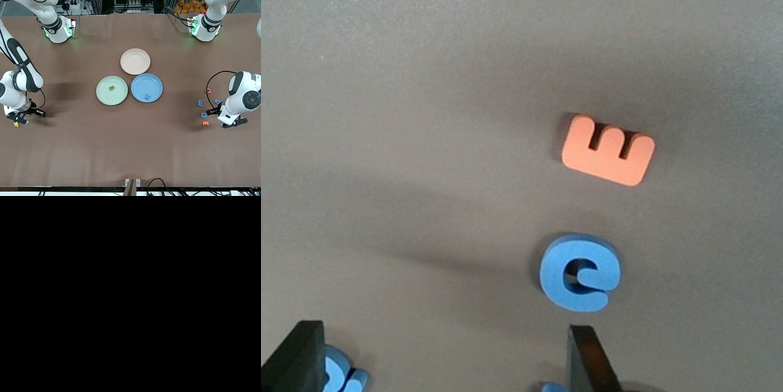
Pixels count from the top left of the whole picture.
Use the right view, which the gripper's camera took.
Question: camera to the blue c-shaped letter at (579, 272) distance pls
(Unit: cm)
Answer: The estimated depth of the blue c-shaped letter at (579, 272) from the camera is 21.2 cm.

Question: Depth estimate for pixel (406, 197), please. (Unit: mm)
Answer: Seen from the camera, pixel (406, 197) lies at a depth of 211 mm.

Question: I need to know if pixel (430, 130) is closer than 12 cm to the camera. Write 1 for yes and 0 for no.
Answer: 0

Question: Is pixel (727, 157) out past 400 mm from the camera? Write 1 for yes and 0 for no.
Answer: 0

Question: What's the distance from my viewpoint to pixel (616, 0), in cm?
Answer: The z-distance from the camera to pixel (616, 0) is 18.5 cm.

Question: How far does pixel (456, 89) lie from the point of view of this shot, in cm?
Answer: From the viewpoint of this photo, pixel (456, 89) is 19.6 cm away.

